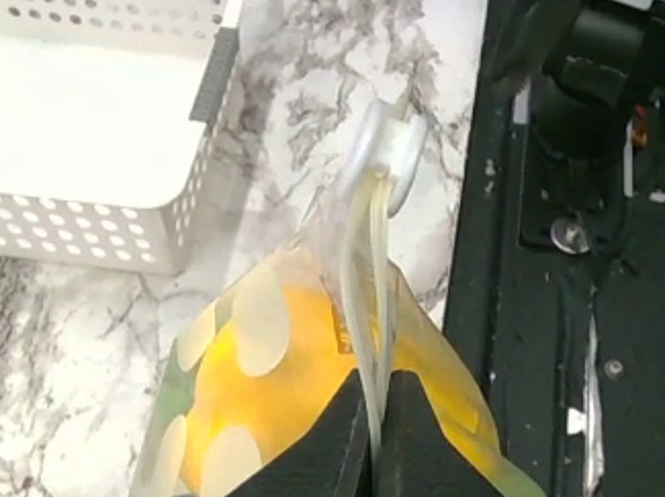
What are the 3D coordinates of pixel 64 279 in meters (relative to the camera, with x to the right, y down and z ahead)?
(-0.162, 0.019, 0.510)

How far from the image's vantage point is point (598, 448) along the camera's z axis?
44.3 cm

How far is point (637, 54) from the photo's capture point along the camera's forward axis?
44.4cm

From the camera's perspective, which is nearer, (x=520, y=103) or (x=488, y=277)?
(x=488, y=277)

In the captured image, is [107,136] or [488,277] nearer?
[488,277]

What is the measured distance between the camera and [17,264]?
51.6 centimetres

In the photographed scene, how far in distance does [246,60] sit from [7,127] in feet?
0.57

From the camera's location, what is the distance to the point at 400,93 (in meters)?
0.60

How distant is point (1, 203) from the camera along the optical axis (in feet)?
1.51

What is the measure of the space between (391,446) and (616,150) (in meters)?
0.50

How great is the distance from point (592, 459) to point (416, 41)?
0.35 m

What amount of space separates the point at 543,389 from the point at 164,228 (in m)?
0.24

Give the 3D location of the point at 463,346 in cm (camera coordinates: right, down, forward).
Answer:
(8.0, 6.0, 48.3)

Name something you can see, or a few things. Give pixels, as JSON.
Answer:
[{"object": "zipper", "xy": [383, 275]}]

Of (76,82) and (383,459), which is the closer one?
(383,459)

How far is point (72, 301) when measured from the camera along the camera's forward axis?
50.1cm

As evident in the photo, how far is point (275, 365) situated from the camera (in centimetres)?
18.7

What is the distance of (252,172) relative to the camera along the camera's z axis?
55.9 centimetres
